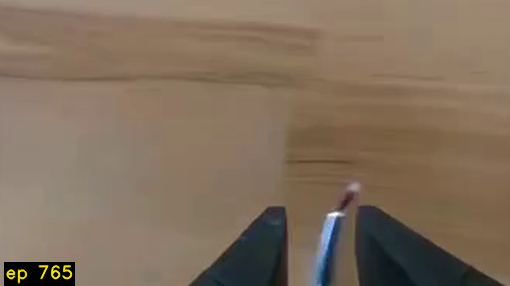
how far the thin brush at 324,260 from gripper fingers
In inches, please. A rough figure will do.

1

